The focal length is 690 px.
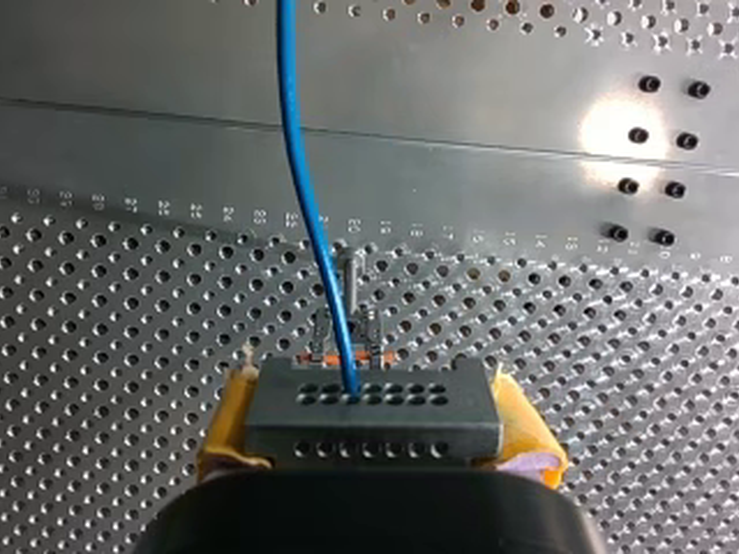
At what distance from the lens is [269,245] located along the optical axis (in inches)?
17.45

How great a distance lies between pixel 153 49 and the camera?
409 mm

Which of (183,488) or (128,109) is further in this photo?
(183,488)

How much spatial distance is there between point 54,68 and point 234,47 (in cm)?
10.6

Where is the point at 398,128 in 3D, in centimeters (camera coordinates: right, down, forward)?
(1.7, -9.0, 42.5)

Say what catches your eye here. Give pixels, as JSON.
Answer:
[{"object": "blue cable", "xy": [305, 197]}, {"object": "grey connector", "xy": [372, 409]}, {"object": "clip post", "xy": [347, 303]}]

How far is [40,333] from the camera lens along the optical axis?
1.496 ft

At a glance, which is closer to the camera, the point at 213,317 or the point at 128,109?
the point at 128,109

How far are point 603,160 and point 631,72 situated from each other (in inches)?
2.06

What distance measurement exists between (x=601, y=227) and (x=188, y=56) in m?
0.27

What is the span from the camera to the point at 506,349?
46.9cm

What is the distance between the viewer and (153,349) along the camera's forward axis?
1.511 feet

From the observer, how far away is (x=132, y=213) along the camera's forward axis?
0.43m

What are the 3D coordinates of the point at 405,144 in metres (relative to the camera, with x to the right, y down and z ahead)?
(0.022, -0.081, 0.428)

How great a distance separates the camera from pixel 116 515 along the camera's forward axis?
0.49m

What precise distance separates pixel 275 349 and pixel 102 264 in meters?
0.12

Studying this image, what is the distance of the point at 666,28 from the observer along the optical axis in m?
0.41
